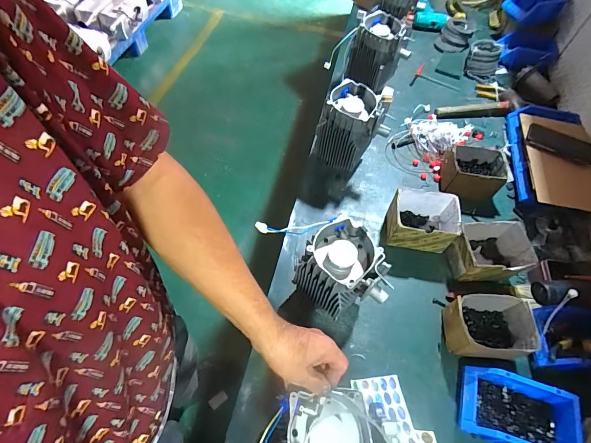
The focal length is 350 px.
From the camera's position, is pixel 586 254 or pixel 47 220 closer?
pixel 47 220

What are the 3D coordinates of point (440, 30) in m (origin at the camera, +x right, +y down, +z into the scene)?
(0.552, -0.732, 1.339)

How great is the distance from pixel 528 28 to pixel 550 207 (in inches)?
30.81

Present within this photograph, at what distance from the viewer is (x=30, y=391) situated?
194mm

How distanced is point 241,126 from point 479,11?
1214 mm

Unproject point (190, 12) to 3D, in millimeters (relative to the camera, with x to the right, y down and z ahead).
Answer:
(-708, -1407, 2363)

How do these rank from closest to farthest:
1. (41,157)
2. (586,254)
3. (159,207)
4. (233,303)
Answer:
(41,157) < (159,207) < (233,303) < (586,254)

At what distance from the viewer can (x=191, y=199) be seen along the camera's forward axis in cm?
37.1

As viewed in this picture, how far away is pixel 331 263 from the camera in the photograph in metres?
0.621

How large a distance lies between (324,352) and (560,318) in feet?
1.851

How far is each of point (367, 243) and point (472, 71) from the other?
944mm

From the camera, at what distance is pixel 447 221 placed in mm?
848

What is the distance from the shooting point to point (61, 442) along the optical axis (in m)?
0.220

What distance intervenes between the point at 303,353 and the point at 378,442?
156 millimetres

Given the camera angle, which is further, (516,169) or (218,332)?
(218,332)

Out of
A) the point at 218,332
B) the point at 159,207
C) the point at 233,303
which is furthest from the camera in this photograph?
the point at 218,332

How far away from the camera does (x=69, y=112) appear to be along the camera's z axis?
235 millimetres

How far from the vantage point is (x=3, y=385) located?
0.588 ft

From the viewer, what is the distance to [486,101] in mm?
1130

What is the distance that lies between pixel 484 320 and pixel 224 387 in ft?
3.139

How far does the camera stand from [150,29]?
2.422 meters

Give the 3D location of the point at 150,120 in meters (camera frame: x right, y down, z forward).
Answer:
(-0.129, -0.090, 0.314)

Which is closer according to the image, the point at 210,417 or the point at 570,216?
the point at 570,216
